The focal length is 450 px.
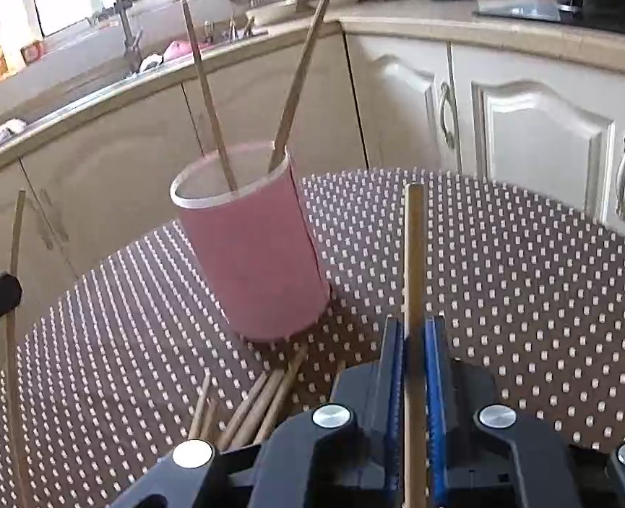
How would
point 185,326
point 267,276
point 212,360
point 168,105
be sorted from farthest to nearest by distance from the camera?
point 168,105
point 185,326
point 212,360
point 267,276

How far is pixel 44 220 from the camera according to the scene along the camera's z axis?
3.050 feet

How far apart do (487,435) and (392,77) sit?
100.6 cm

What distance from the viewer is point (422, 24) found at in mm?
773

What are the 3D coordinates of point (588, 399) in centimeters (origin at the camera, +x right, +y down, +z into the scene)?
(14.4, 8.3, 19.8)

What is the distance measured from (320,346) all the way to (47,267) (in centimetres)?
96.1

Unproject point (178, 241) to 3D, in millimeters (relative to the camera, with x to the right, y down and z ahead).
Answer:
(-141, -11, 453)

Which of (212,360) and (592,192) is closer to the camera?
(212,360)

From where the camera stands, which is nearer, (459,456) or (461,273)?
(459,456)

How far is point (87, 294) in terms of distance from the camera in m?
0.417

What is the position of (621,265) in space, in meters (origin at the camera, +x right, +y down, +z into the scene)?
(0.218, 0.012, 0.264)

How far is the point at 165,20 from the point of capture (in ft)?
4.375

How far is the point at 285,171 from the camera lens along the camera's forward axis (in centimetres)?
26.1

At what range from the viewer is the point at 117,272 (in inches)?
17.13

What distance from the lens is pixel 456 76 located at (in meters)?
0.765

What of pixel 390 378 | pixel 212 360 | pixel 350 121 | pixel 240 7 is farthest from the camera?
pixel 240 7

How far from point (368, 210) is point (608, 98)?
397mm

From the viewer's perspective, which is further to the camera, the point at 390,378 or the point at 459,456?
the point at 390,378

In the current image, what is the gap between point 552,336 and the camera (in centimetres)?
24.0

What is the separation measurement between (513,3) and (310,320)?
86.0cm

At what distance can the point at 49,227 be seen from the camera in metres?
0.944

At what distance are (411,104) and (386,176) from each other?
0.577 metres

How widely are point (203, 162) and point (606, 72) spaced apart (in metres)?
0.527
